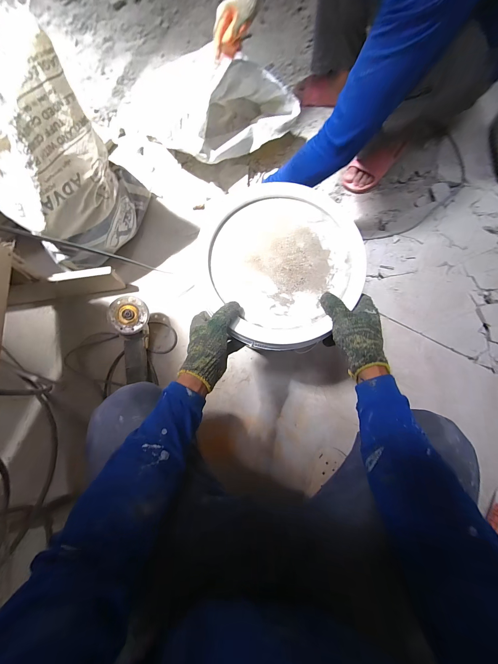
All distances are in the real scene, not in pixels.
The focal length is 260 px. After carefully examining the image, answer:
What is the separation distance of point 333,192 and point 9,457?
4.192 ft

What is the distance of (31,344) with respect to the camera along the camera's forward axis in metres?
0.742

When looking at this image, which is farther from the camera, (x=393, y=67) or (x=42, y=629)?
(x=393, y=67)

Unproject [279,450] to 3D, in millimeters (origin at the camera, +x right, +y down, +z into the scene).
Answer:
(84, 328, 712)

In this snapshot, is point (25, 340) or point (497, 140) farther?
point (497, 140)

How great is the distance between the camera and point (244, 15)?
0.631m

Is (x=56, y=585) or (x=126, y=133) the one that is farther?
(x=126, y=133)

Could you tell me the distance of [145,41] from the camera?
100.7cm

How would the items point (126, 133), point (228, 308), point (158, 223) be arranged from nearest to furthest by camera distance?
point (228, 308) < point (158, 223) < point (126, 133)

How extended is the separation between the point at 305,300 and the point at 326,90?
92.0 centimetres

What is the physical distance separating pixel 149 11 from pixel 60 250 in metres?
1.117

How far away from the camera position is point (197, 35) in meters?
0.994

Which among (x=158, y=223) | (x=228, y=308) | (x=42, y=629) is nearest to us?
(x=42, y=629)

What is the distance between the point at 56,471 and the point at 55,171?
689 millimetres

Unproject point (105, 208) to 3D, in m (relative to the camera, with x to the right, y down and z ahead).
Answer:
(-0.369, -0.317, 0.658)

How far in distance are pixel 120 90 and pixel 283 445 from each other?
137.0 cm

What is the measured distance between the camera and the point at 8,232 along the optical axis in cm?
73.9

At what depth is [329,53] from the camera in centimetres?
80.6

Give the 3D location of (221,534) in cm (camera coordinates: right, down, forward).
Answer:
(-3.9, 28.9, 36.6)

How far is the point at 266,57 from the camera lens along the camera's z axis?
1.030 metres

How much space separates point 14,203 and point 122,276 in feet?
0.902

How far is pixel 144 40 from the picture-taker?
100.7 cm

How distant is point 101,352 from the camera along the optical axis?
2.456 ft
